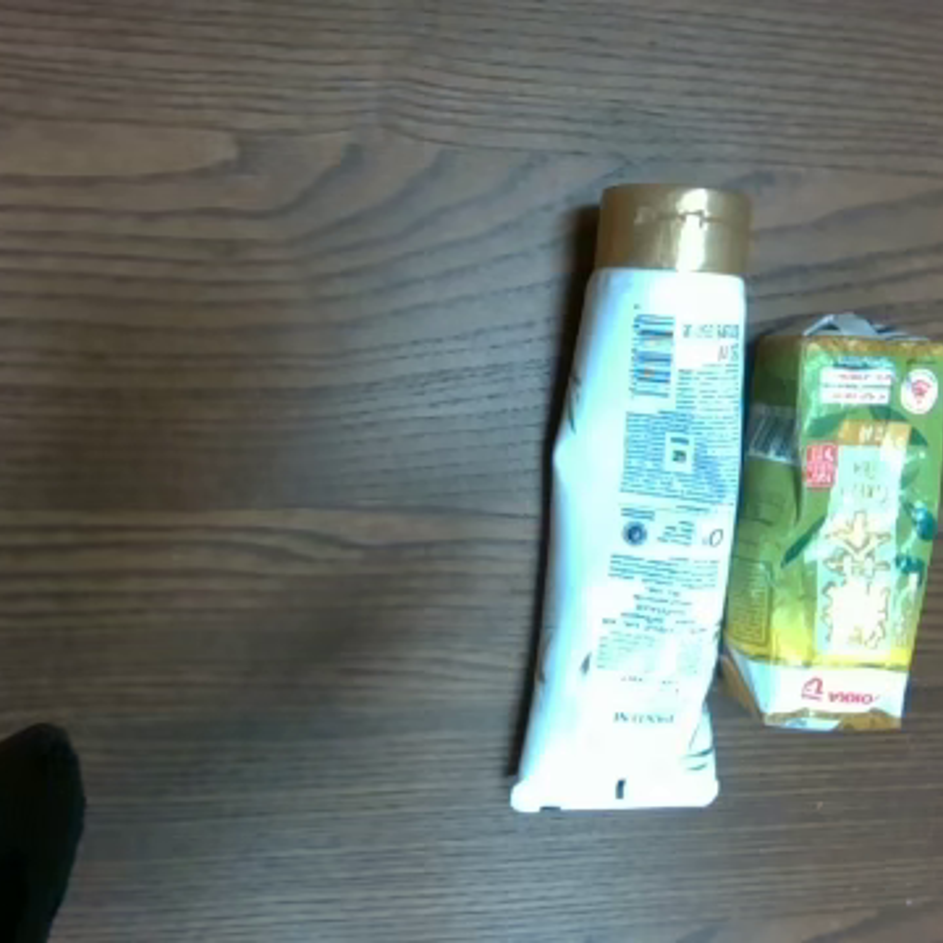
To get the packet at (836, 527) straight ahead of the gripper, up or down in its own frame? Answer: In the tool frame, the vertical direction toward the packet at (836, 527) is down.
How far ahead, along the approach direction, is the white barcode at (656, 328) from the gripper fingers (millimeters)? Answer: 180 millimeters along the approach axis.
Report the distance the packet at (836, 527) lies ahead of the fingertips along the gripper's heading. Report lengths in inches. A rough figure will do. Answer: It's 6 inches.
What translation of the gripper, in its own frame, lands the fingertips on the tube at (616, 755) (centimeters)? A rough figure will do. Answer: In the end effector's own frame, reaching the tube at (616, 755) takes a move of 4 centimeters to the right, 14 centimeters down and 15 centimeters forward.
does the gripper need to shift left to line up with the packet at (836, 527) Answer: no
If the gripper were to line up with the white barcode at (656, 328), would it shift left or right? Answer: Right!
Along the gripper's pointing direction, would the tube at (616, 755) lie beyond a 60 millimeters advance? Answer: yes
